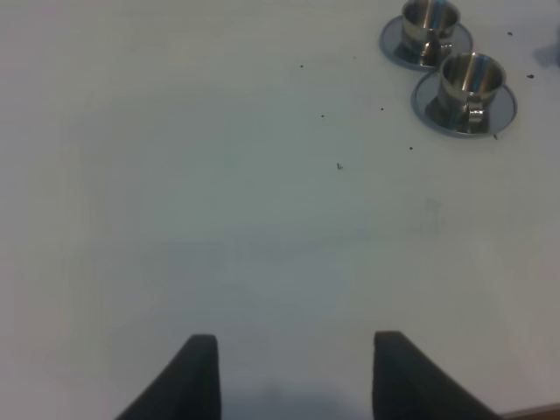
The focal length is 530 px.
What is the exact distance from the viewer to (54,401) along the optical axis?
1.197 feet

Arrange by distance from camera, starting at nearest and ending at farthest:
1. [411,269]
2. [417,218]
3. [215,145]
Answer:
1. [411,269]
2. [417,218]
3. [215,145]

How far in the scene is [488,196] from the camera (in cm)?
47.3

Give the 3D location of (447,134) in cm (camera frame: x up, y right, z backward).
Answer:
(7.1, 16.5, -52.4)

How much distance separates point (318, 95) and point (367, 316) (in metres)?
0.262

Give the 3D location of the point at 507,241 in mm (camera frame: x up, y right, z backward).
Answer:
(-28, 188, -442)

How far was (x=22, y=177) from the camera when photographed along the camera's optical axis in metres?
0.501

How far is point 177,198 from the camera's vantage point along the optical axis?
479 millimetres

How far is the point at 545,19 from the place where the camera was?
650mm

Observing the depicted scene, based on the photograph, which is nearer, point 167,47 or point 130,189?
point 130,189

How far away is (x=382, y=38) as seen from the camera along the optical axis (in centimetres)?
62.7

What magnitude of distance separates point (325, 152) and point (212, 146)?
0.111 m

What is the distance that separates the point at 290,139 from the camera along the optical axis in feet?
1.721

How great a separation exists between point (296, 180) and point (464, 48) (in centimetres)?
27.5

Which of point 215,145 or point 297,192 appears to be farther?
point 215,145

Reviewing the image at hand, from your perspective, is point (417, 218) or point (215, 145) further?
point (215, 145)

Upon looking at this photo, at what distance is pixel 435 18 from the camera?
59.5 cm

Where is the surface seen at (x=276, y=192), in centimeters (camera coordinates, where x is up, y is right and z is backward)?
(1.3, -0.3, -48.1)

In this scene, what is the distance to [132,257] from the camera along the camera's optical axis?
0.439 metres

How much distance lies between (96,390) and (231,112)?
0.300 m

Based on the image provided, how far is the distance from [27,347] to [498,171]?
41.9 cm

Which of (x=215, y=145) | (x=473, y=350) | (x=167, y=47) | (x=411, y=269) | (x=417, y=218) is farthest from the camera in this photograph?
(x=167, y=47)

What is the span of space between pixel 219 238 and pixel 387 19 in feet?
1.233
